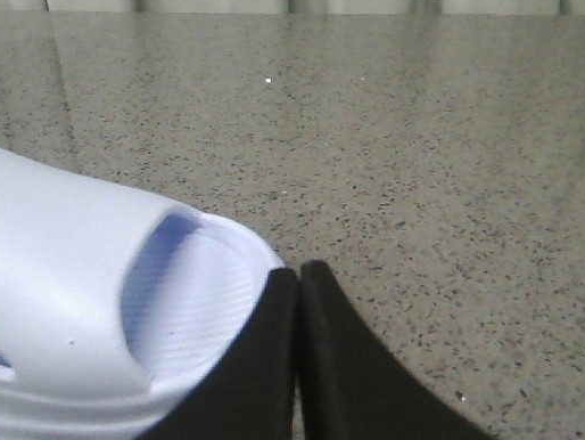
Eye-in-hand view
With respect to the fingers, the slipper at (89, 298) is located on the left.
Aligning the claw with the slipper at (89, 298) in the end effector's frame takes 6 cm to the left and 2 cm down.
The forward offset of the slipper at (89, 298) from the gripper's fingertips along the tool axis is 4 cm.
